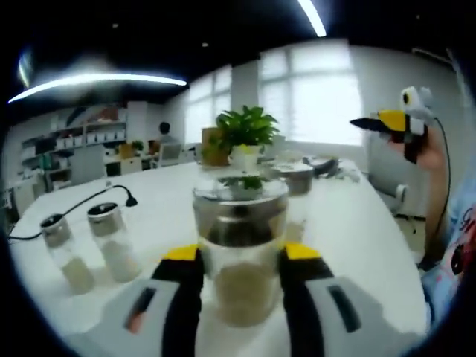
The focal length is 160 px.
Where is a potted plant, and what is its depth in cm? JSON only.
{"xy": [247, 130], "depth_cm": 82.2}
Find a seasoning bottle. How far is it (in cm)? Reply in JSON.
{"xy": [120, 243], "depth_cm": 11.5}
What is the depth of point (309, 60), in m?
1.796
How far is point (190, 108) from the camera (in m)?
3.736
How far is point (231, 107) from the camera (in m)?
2.898
